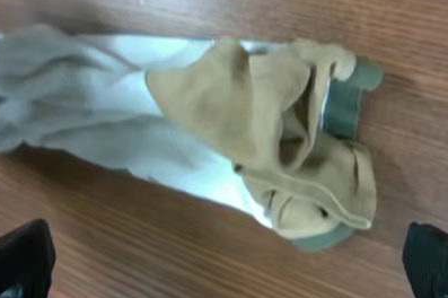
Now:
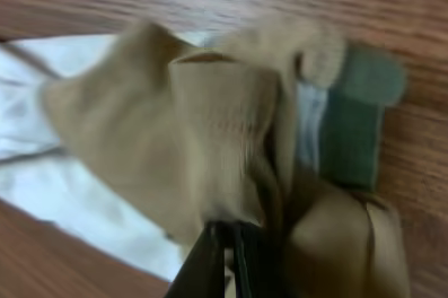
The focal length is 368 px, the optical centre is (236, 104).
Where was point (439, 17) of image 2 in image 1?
[297, 29]
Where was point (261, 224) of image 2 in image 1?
moved
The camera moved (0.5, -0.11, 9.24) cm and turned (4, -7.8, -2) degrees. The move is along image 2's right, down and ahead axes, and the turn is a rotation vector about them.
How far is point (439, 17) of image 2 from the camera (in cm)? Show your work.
In image 1: (297, 29)
Lens distortion: small
Corrected for the turn = (297, 29) rotated by (-4, 7.8, 2) degrees = (351, 57)
Disparity in x = 351 - 439 = -88 px
Pixels from centre = 351 - 236 = 115 px
Depth = (focal length * move right - pixels from centre * move ahead) / disparity = (368 * 0.5 - 115 * 9.24) / (-88) = (184 - 1062.6) / (-88) = -878.6 / (-88) = 10.0 cm
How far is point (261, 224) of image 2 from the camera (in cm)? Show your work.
In image 1: it moved, so can't triangulate
Depth ≈ 9.7 cm
